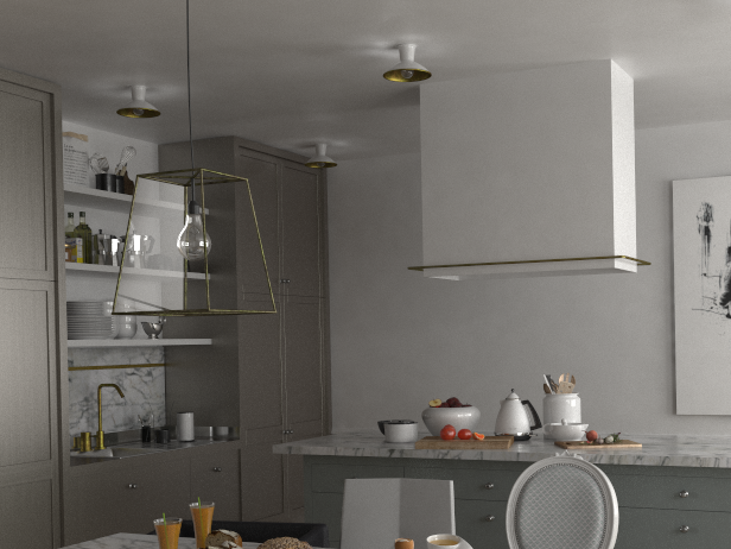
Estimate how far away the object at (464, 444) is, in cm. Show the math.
Opposite edges: (415, 443), (513, 442)
Physical size ≈ 43.2 cm
Size in the image = sqrt((513 - 415)^2 + (443 - 442)^2) = 98 px
Focal length ≈ 1050 px
Distance from the camera = focal length * physical size / size in the image = 1050 * 43.2 / 98 = 462.9 cm
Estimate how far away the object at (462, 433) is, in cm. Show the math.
Opposite edges: (440, 430), (483, 439)
Physical size ≈ 19.1 cm
Size in the image = sqrt((483 - 440)^2 + (439 - 430)^2) = 44 px
Distance from the camera = focal length * physical size / size in the image = 1050 * 19.1 / 44 = 455.8 cm
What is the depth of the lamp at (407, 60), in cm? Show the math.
Opposite edges: (383, 74), (431, 73)
Physical size ≈ 19.5 cm
Size in the image = sqrt((431 - 383)^2 + (74 - 73)^2) = 48 px
Distance from the camera = focal length * physical size / size in the image = 1050 * 19.5 / 48 = 426.6 cm
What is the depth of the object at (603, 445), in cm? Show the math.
Opposite edges: (555, 445), (641, 444)
Physical size ≈ 37.2 cm
Size in the image = sqrt((641 - 555)^2 + (445 - 444)^2) = 86 px
Distance from the camera = focal length * physical size / size in the image = 1050 * 37.2 / 86 = 454.2 cm
